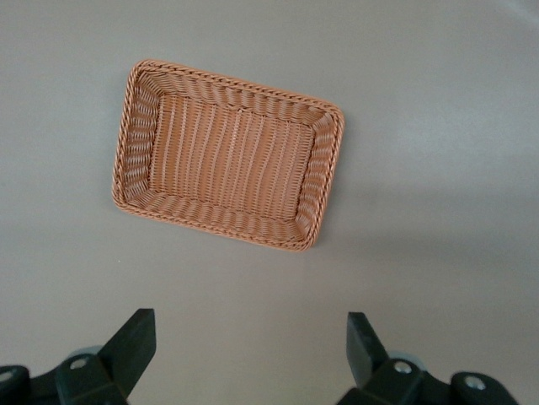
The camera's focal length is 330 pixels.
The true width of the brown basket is 243 mm.
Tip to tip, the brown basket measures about 342 mm.
